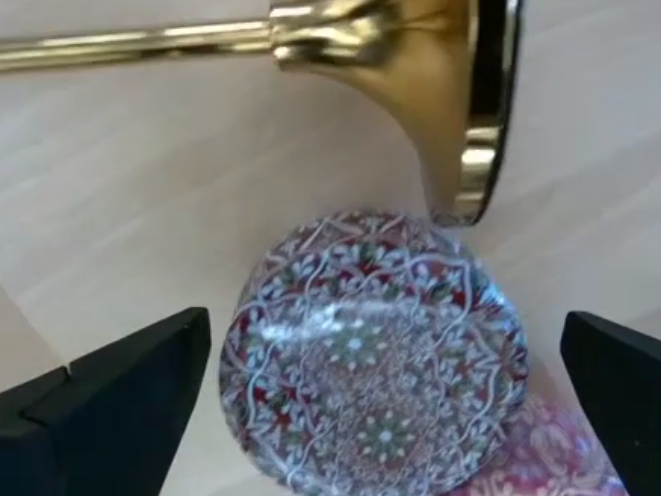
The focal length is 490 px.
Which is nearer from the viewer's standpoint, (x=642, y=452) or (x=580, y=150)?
(x=642, y=452)

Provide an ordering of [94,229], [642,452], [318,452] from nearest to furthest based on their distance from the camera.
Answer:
[642,452]
[318,452]
[94,229]

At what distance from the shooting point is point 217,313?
0.133m

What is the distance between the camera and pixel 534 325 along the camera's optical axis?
0.451 feet

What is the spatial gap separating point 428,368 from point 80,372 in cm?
6.2

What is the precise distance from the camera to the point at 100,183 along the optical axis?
12.1cm

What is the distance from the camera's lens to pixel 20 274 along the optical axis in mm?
128

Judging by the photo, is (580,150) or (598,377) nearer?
(598,377)

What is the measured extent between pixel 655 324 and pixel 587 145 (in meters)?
0.059

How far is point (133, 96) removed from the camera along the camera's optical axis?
11.4 cm

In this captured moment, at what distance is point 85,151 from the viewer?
0.118 metres

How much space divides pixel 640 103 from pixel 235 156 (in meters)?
0.100

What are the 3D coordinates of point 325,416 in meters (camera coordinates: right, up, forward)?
(-0.001, -0.034, 0.100)

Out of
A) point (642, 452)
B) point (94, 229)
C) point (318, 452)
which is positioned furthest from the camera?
point (94, 229)

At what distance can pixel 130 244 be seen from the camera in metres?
0.126

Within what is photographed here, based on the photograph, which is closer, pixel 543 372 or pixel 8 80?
pixel 8 80

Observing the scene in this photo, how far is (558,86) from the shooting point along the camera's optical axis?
11.6cm

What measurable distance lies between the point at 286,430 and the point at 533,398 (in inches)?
3.16

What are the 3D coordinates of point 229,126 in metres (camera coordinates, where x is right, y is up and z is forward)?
(-0.024, 0.029, 0.117)

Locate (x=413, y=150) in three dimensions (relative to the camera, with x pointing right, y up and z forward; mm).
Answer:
(20, 24, 120)

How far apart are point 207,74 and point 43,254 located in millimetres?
63

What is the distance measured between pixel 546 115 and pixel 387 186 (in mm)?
42

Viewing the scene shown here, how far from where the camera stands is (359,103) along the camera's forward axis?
0.116 metres
